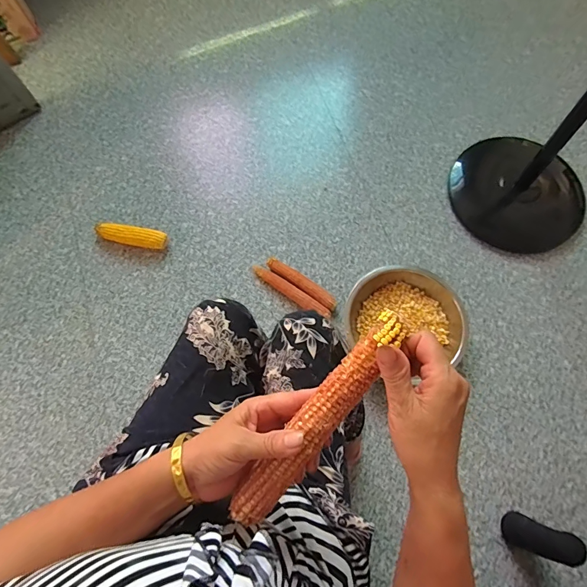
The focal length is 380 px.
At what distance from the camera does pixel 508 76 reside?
1.255 m

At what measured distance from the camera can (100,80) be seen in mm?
1213

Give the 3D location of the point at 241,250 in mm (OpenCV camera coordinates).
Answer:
(-139, -115, 1021)

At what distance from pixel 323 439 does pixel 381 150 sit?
1.024m

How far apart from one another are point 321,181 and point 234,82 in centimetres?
47.8

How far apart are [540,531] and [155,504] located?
2.461ft

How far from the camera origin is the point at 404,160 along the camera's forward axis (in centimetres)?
113.0

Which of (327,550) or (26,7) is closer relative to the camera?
(327,550)

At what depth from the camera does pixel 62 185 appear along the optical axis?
107.6 centimetres

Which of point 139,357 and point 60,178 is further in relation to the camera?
point 60,178

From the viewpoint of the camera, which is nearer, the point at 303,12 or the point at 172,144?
the point at 172,144

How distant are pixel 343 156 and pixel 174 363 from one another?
851 millimetres

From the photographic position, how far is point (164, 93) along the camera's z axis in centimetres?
120.4

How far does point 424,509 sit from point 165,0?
1.737 metres

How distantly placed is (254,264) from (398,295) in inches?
14.94

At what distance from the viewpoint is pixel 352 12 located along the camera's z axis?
1356 millimetres

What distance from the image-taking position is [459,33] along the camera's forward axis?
4.322 ft

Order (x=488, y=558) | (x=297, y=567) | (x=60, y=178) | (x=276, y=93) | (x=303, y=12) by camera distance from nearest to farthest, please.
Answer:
(x=297, y=567), (x=488, y=558), (x=60, y=178), (x=276, y=93), (x=303, y=12)

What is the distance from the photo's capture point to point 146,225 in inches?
41.10

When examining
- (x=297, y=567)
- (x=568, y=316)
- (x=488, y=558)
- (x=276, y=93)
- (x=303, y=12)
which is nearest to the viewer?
(x=297, y=567)

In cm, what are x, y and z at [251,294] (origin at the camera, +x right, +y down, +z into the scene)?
(-10.7, 0.4, 97.6)

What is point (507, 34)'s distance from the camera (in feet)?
4.301

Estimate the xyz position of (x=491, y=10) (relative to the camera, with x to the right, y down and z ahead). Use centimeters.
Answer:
(71.3, -101.9, 136.3)
